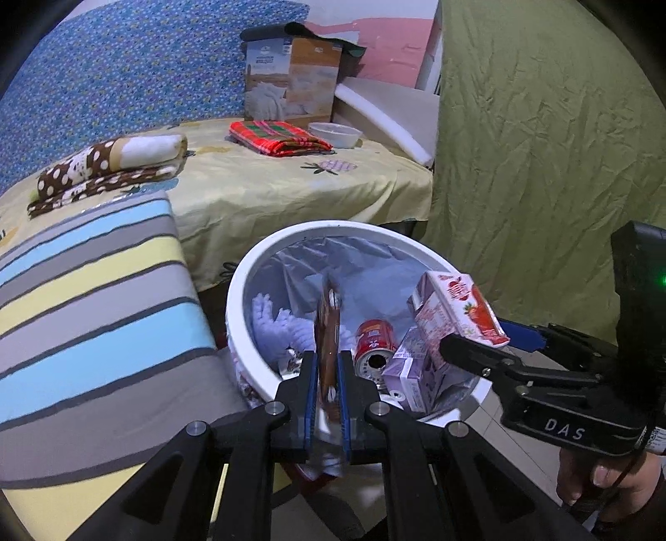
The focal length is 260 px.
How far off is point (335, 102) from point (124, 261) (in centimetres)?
129.1

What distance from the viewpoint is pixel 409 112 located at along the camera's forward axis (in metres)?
0.826

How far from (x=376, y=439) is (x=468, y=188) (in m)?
0.948

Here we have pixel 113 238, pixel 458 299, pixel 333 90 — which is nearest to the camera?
pixel 458 299

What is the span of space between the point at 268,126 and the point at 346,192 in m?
0.505

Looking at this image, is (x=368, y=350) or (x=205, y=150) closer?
(x=368, y=350)

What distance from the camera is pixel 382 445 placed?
0.063 m

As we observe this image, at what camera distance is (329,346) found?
0.124 meters

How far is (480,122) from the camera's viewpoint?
2.067 ft

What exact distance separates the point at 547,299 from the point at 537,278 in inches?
4.31

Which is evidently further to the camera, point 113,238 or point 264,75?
point 264,75

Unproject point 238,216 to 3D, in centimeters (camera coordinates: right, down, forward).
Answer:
(-18.7, -15.3, 48.4)

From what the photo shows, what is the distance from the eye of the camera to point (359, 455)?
2.44 inches

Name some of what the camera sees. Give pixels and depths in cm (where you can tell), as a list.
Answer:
- red can [374,343]: 24.9 cm
- striped bench [92,300]
- purple carton [410,375]: 19.4 cm
- yellow-sheeted bed [291,187]: 54.6 cm
- brown snack wrapper [328,333]: 12.8 cm

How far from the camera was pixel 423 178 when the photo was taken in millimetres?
788

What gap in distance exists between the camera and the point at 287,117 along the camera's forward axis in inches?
36.63

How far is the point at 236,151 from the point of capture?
68.6 cm

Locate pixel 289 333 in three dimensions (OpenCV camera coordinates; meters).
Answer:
(-0.034, 0.035, 0.207)
